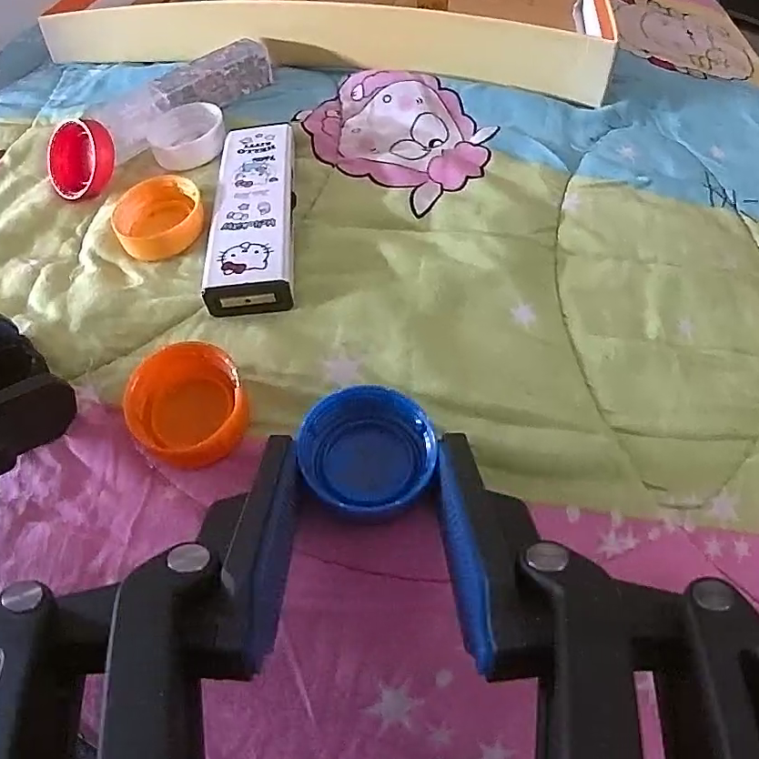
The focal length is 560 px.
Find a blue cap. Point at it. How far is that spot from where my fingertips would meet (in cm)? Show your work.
Where the fingertips would meet: pixel (374, 460), depth ~ 12.9 cm
Blue cap: pixel (363, 444), depth ~ 12.6 cm
Forward = object depth - fingertip depth = 12.6 - 12.9 = -0.3 cm
Right of the fingertips ~ -0.3 cm
Down from the fingertips ~ -0.5 cm
Total distance = sqrt(forward**2 + right**2 + down**2) = sqrt((-0.3)**2 + (-0.3)**2 + (-0.5)**2) = 0.7 cm
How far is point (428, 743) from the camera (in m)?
0.09
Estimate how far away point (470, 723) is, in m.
0.09
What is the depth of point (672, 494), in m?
0.12
